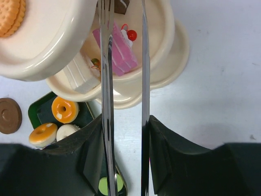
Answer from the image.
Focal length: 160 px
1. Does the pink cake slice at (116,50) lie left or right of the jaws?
Left
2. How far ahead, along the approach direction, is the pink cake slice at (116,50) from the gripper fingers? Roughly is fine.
About 3 inches
